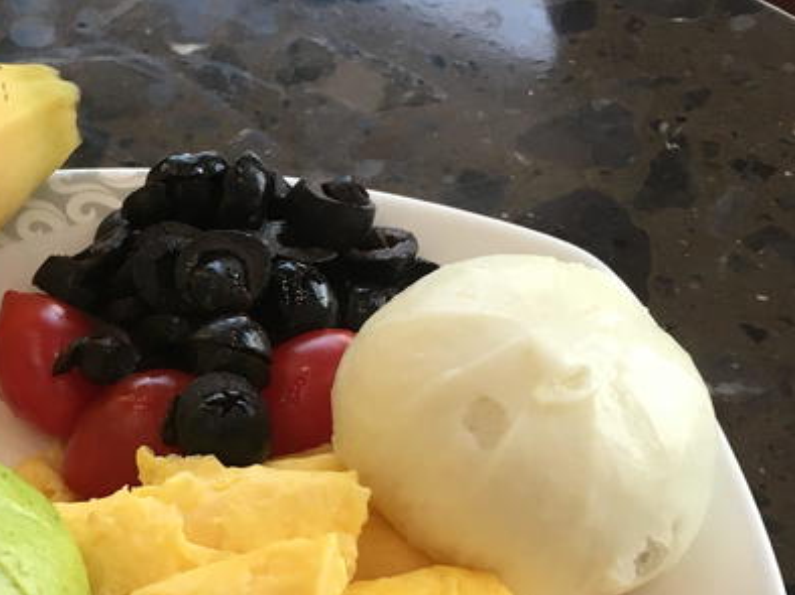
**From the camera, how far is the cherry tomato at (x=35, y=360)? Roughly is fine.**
48 cm.

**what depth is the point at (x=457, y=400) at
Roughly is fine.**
44 cm.

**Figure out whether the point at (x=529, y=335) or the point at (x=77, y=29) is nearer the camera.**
The point at (x=529, y=335).

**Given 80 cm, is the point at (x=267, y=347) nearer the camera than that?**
Yes.

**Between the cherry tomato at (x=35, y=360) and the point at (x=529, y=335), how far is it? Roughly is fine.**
10 cm.

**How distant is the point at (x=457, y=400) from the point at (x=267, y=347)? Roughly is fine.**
5 cm.

